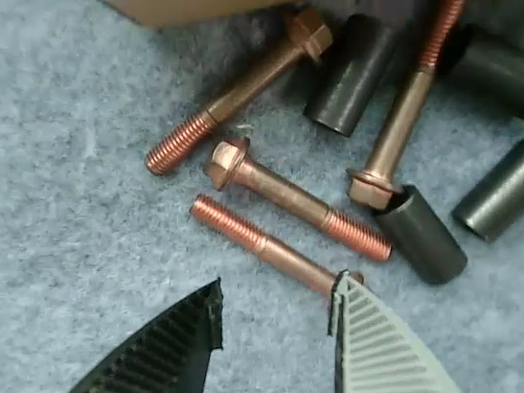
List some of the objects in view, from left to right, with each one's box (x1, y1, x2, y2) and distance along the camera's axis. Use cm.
1. copper flange bolt: [146, 8, 332, 175]; 13.2 cm
2. copper flange bolt: [190, 195, 336, 295]; 15.7 cm
3. copper flange bolt: [205, 138, 392, 261]; 14.4 cm
4. dark metal cylinder: [305, 14, 399, 136]; 13.4 cm
5. copper flange bolt: [348, 0, 465, 210]; 14.6 cm
6. dark metal cylinder: [375, 185, 467, 285]; 14.7 cm

